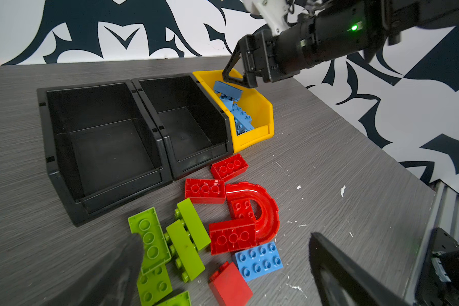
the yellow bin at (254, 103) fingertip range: 34.2 cm
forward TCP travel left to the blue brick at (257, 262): 8.2 cm
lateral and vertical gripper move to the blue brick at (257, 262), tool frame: right by 4.9 cm, then down by 15.1 cm
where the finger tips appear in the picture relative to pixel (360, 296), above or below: above
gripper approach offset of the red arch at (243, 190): 17.6 cm
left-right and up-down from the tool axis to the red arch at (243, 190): right by 3.9 cm, then down by 11.3 cm
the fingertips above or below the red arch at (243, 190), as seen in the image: below
